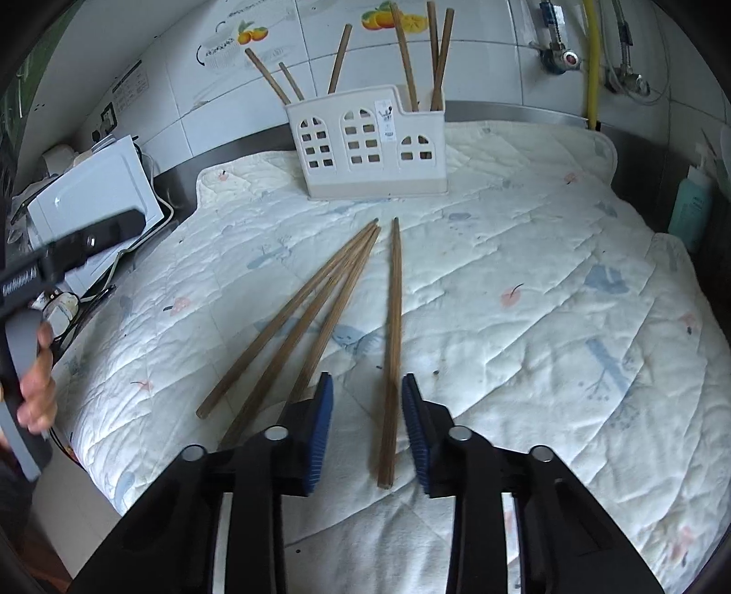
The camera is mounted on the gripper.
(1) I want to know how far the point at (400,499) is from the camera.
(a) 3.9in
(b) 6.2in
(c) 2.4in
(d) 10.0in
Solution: a
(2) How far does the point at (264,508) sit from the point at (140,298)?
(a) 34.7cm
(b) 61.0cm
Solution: a
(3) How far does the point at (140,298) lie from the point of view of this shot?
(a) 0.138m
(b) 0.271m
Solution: b
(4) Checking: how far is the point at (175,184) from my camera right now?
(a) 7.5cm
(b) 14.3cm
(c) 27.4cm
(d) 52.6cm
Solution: d
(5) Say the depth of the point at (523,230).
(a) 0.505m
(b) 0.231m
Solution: b
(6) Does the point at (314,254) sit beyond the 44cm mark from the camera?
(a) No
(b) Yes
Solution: a
